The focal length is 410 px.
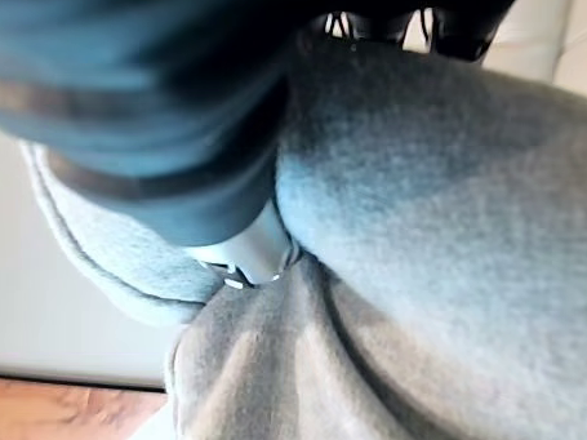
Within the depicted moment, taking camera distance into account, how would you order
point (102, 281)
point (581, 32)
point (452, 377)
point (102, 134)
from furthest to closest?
1. point (581, 32)
2. point (102, 281)
3. point (452, 377)
4. point (102, 134)

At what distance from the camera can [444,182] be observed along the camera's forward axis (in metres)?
0.082

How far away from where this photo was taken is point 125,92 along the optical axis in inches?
2.43

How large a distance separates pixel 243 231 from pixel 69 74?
0.147 feet

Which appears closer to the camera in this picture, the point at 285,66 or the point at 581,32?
the point at 285,66

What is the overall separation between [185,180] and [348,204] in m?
0.033

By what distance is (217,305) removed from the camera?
0.114 metres

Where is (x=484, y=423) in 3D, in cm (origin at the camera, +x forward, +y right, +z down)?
(8.4, 3.9, 4.2)

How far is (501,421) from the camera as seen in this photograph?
0.082 meters

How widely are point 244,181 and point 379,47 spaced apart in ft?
0.124

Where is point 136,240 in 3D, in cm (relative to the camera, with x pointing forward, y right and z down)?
(10.4, -4.0, 0.5)

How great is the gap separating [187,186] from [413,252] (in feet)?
0.152

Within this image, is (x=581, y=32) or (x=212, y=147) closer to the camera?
(x=212, y=147)

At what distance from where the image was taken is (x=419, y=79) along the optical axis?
80mm

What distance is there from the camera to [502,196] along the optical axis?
0.266 feet

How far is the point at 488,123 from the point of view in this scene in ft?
0.268

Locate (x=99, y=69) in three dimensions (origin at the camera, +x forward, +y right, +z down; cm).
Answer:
(5.9, -2.8, -2.2)

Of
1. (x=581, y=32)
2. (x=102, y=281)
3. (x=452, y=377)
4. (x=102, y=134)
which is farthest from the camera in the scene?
(x=581, y=32)

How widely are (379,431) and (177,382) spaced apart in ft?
0.182

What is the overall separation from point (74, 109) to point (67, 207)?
0.161 feet

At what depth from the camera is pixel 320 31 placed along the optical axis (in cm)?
8.2

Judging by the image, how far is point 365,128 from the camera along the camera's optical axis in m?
0.081

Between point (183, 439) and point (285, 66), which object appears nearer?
point (285, 66)
